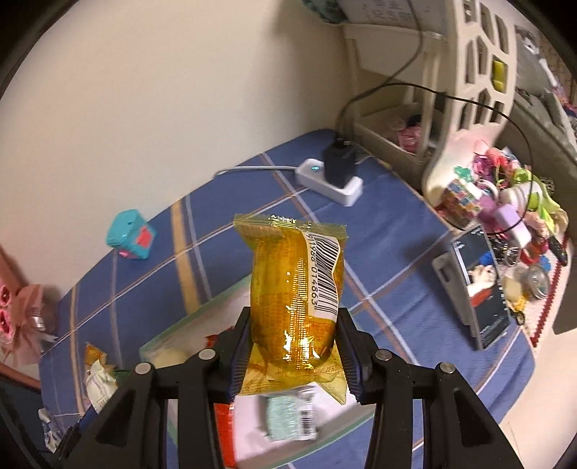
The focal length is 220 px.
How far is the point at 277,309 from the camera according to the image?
3.87 inches

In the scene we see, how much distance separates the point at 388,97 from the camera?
0.483 meters

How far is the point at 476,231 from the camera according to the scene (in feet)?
0.720

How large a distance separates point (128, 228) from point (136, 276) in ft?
0.333

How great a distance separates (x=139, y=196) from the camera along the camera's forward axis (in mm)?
397

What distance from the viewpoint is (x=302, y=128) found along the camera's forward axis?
47.8 cm

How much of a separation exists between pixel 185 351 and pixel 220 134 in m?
0.413

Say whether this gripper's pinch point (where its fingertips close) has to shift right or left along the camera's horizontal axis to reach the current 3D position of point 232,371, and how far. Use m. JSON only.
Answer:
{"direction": "left", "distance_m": 0.023}

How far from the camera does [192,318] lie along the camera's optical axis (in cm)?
28.7

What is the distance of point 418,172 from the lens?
39.3 cm

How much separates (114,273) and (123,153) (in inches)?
10.57

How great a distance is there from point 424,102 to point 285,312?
16.20 inches

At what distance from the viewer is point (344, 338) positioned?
9.1cm

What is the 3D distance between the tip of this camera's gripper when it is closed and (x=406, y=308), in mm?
203

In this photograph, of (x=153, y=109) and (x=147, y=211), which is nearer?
(x=153, y=109)

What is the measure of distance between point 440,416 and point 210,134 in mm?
506

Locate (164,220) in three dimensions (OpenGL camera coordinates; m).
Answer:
(-0.284, 0.073, -0.433)

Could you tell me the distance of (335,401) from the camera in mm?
221

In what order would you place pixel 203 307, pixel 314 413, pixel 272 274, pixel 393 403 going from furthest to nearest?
pixel 203 307, pixel 314 413, pixel 272 274, pixel 393 403

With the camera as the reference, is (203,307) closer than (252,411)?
No

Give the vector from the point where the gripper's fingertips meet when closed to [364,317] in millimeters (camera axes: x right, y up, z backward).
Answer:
(92, -45, -138)

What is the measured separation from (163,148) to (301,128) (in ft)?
1.045

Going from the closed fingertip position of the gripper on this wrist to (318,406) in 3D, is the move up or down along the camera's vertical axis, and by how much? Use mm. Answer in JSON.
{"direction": "down", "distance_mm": 148}

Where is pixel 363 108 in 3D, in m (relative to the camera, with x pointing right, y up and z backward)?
(0.181, 0.372, -0.458)

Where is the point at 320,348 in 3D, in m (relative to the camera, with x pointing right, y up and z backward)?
(0.013, -0.045, -0.098)

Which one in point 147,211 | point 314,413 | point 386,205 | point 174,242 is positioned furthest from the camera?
point 147,211

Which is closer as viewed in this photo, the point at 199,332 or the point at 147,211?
the point at 199,332
